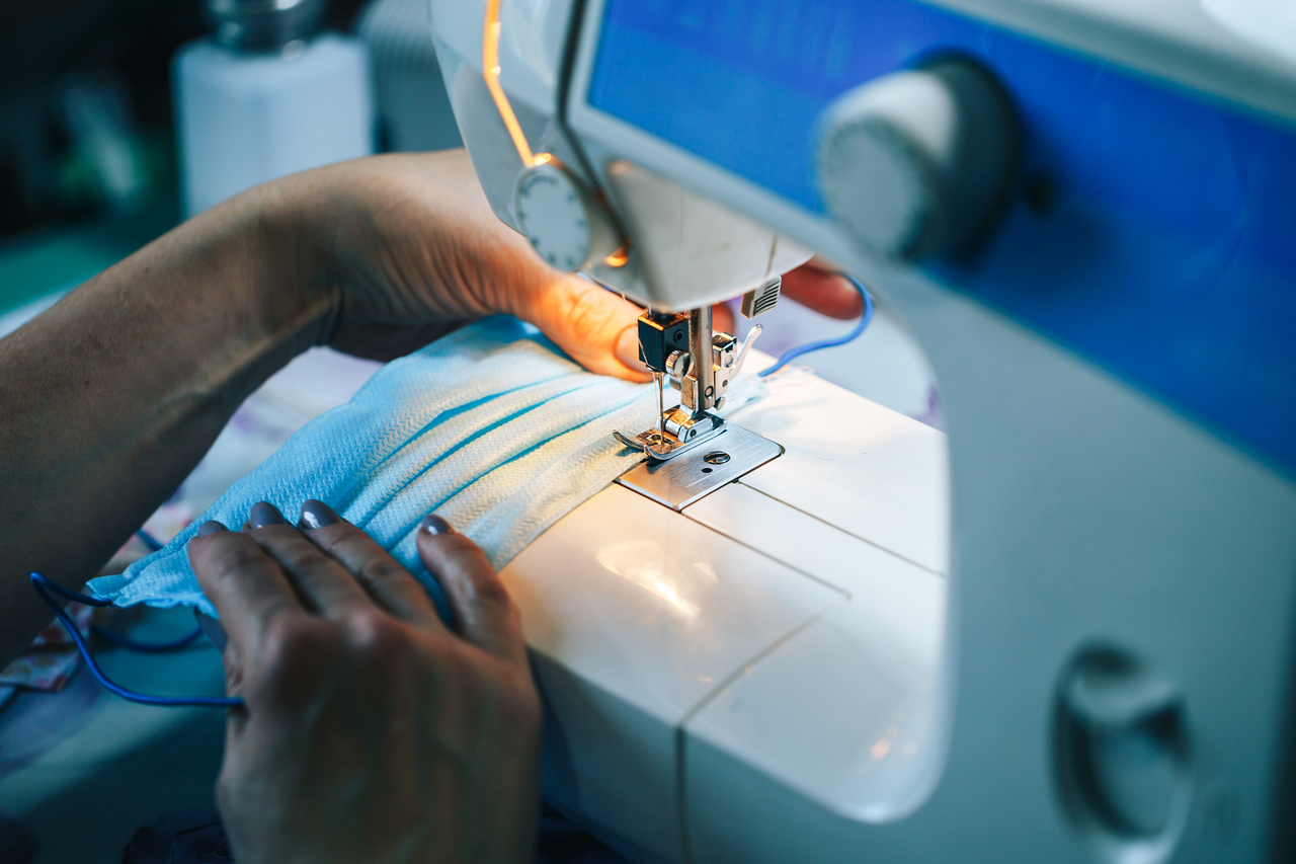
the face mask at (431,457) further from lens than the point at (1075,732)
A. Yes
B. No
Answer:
A.
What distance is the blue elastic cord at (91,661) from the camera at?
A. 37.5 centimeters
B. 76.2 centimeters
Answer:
A.
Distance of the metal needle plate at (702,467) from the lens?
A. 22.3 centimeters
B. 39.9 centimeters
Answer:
B.
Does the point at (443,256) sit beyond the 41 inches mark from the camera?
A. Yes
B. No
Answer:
B.
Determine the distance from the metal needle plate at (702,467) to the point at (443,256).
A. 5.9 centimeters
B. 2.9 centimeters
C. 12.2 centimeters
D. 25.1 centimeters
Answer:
C.
